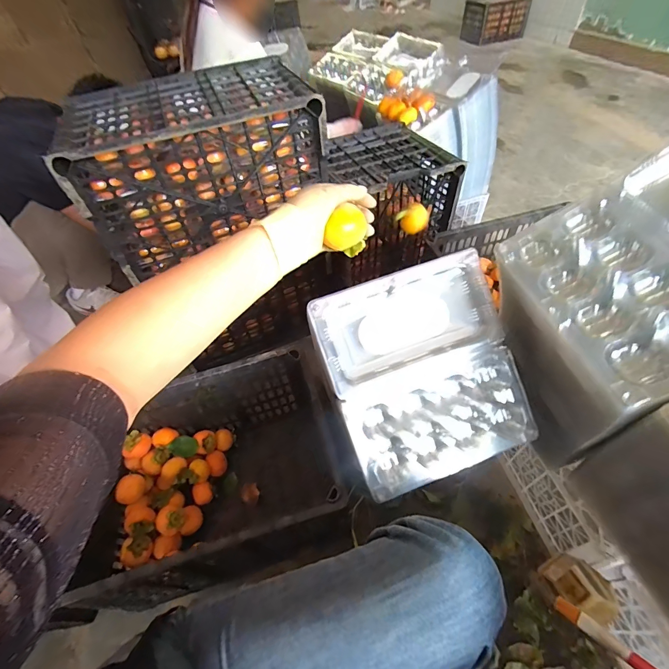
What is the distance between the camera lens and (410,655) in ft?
1.020

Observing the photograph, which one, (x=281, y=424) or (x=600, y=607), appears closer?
(x=600, y=607)

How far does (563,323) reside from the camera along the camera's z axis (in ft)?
1.413

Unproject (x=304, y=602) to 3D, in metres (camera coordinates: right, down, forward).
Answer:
(-0.032, 0.286, 0.371)

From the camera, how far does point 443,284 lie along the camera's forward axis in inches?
20.09

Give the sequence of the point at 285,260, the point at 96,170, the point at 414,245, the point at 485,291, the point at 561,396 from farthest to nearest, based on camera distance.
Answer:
the point at 414,245, the point at 96,170, the point at 561,396, the point at 485,291, the point at 285,260

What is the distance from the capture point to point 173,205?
0.725 m

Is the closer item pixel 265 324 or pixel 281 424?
pixel 281 424

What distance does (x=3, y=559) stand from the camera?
14.7 centimetres

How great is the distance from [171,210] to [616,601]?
3.727 ft

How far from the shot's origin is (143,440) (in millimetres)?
824

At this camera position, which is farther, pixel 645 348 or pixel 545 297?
pixel 545 297

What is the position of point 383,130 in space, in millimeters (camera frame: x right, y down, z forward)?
(147, -615, 1043)

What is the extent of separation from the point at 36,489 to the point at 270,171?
2.347 feet

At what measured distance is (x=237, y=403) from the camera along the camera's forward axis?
86.3 cm

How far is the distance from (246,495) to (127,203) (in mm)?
709

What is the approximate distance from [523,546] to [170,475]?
826 mm

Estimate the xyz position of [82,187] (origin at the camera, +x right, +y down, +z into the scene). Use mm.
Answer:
(-466, -273, 641)

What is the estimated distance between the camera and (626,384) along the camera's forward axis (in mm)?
365

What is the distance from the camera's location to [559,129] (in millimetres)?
2167

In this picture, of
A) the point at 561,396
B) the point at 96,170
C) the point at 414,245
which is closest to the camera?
the point at 561,396

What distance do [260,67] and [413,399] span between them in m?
0.829

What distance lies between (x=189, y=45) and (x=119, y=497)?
135.0cm
